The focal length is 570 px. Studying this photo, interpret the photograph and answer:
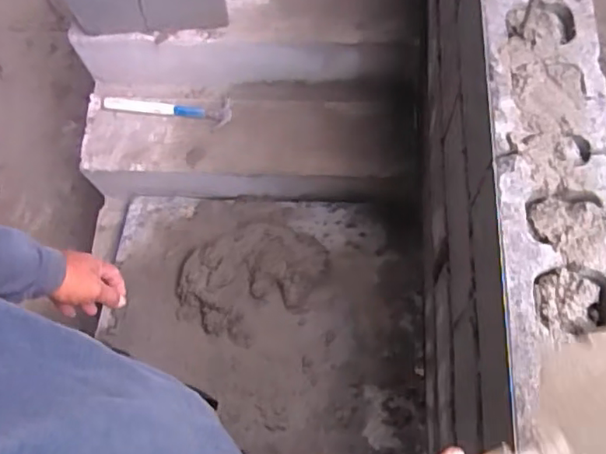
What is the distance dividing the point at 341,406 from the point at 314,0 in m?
1.19

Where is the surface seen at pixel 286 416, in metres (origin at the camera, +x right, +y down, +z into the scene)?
(-0.042, 0.508, 1.519)

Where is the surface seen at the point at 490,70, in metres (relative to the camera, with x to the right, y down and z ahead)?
(0.262, -0.217, 0.795)

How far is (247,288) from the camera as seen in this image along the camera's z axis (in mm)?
1656

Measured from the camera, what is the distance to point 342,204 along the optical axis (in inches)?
73.04

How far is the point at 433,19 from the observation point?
4.735 ft

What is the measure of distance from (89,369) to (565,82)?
2.295ft

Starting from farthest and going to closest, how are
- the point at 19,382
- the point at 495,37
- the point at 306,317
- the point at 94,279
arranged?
the point at 306,317 → the point at 495,37 → the point at 94,279 → the point at 19,382

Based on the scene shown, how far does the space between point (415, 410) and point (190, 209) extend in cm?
93.8

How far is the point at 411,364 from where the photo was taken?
1.55 meters

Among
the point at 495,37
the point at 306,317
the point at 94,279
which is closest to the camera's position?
the point at 94,279

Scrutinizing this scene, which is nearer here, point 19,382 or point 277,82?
point 19,382

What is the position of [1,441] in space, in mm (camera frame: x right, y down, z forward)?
(-143, 102, 277)

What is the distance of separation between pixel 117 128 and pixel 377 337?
1.06 m

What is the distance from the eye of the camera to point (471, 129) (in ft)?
3.35

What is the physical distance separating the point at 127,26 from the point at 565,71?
1.30 meters

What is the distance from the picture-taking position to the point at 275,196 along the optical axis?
6.149ft

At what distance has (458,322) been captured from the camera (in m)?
1.02

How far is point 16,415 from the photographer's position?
30.3cm

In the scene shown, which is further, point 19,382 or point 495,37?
point 495,37

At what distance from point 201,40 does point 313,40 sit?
0.33 m

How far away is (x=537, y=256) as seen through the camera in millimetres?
681

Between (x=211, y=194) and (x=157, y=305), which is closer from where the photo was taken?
(x=157, y=305)
